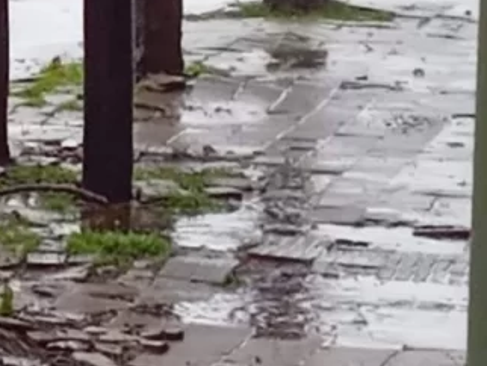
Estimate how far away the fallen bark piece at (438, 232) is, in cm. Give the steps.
Edges: (412, 232), (471, 232)
Real span ≈ 21.1 cm
Apparent span = 471 − 412 = 59 px
Focal length ≈ 2410 px
Distance from the camera = focal length × real span ÷ apparent span = 2410 × 21.1 ÷ 59 = 861.9 cm
